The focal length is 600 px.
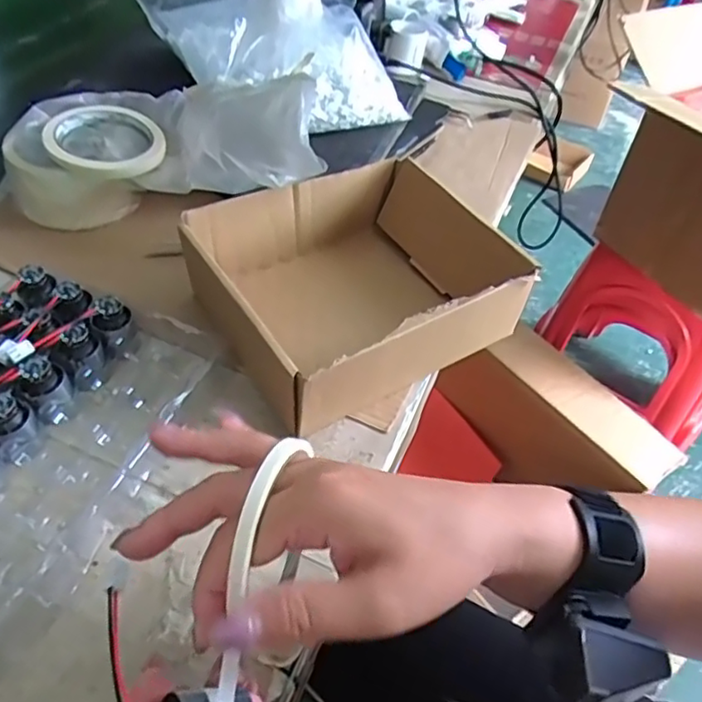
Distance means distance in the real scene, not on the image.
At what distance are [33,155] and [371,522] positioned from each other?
18.00 inches

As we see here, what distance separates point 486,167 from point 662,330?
57.3 cm

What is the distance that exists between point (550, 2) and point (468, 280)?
846 mm

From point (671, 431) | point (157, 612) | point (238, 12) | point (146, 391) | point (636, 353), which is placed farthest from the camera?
point (636, 353)

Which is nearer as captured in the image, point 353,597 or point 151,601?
point 353,597

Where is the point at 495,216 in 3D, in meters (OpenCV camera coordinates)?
(0.151, -0.141, 0.629)

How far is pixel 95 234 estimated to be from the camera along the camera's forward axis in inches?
20.81

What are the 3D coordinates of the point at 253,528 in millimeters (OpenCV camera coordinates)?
(-38, 70, 235)

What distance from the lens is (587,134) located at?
2.192 meters

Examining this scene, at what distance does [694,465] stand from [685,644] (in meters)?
1.134

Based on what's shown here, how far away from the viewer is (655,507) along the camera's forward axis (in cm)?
31.4

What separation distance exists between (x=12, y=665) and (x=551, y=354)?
98.8 centimetres

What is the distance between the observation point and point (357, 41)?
58.0 cm

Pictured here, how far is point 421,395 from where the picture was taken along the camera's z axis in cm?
45.7

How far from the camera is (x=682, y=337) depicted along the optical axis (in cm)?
102.6

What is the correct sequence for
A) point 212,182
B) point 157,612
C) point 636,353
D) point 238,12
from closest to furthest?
point 157,612, point 212,182, point 238,12, point 636,353

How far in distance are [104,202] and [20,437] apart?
9.38 inches

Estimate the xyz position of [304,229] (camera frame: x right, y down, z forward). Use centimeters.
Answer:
(-4.0, -10.6, 52.3)

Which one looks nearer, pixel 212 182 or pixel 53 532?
pixel 53 532

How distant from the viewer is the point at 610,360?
148.4 cm

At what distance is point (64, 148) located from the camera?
0.498m

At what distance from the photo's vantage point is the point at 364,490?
23.6 centimetres
